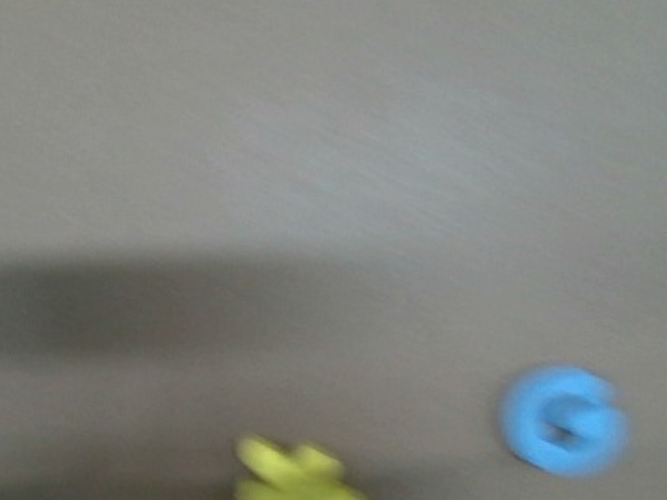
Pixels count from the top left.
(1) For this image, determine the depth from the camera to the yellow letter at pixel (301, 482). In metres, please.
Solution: about 0.214 metres
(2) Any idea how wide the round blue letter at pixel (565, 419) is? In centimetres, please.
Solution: about 4.0 centimetres
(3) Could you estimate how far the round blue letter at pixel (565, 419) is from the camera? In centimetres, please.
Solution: about 22.0 centimetres
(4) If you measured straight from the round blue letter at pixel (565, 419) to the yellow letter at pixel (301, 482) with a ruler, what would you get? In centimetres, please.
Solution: about 8.3 centimetres
